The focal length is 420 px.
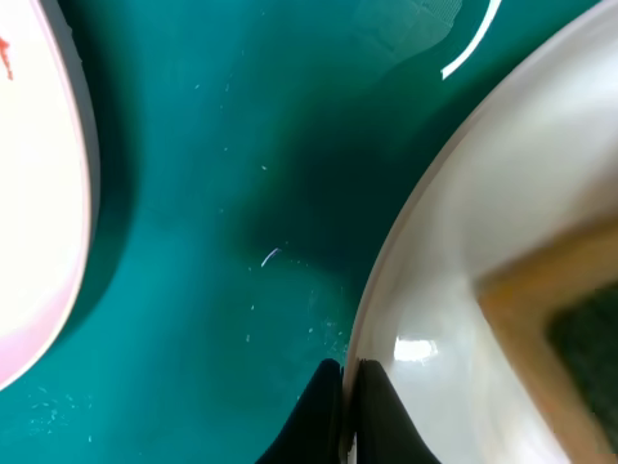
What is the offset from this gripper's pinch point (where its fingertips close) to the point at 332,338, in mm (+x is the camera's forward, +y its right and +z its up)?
(30, -1, 2)

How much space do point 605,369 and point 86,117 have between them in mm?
142

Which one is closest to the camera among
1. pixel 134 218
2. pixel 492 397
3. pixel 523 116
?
pixel 523 116

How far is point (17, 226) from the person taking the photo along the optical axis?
0.127 metres

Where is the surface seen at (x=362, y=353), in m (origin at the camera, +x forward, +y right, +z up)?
(0.099, 0.013, -0.029)

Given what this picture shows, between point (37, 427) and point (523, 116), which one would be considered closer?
point (523, 116)

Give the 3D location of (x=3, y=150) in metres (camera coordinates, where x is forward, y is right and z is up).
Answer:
(0.119, -0.081, 0.022)

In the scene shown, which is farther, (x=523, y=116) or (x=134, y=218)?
(x=134, y=218)

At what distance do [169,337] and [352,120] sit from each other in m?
0.088

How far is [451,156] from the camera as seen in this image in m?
0.090

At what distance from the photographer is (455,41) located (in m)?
0.095

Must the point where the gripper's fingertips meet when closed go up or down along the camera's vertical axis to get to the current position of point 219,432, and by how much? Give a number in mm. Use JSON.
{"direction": "down", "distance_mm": 34}

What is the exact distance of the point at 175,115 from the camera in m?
0.113

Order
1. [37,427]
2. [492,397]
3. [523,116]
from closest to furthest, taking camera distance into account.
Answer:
[523,116]
[492,397]
[37,427]

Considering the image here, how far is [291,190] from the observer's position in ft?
0.372

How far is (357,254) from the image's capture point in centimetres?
11.5

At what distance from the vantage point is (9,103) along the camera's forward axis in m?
0.114

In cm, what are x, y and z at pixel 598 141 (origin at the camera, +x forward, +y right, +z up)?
(8.3, 6.2, 1.9)

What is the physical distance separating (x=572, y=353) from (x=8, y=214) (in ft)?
0.503

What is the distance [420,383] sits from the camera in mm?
103

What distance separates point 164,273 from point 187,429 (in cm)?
5.8

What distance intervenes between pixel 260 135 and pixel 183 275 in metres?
0.049

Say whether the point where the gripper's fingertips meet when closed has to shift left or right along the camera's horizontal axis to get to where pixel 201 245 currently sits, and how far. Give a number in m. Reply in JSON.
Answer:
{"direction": "left", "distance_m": 0.039}

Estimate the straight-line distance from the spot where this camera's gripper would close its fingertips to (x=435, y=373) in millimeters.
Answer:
25

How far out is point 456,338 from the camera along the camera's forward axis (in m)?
0.100

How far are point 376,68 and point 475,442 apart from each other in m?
0.101

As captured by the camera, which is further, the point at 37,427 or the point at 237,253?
the point at 37,427
